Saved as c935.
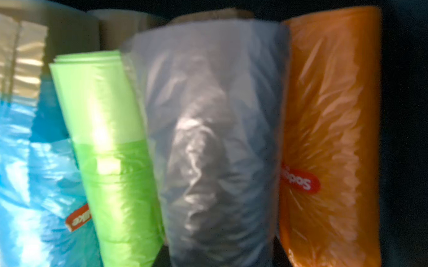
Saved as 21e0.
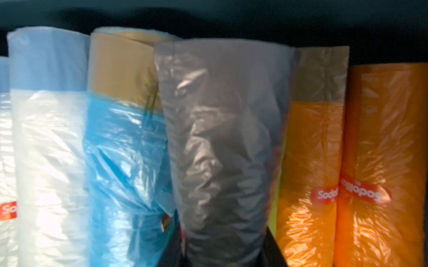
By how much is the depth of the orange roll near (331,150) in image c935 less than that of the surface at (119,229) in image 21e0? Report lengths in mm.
20
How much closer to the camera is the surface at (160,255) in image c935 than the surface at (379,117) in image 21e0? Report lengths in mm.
32
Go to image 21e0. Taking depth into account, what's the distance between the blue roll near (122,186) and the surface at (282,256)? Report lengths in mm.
69
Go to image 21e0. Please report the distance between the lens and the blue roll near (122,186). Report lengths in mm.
94
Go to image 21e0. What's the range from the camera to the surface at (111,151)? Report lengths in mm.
91
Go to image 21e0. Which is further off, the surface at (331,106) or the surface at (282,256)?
surface at (331,106)
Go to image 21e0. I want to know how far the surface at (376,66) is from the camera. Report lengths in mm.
104
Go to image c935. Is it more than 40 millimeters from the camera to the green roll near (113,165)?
yes
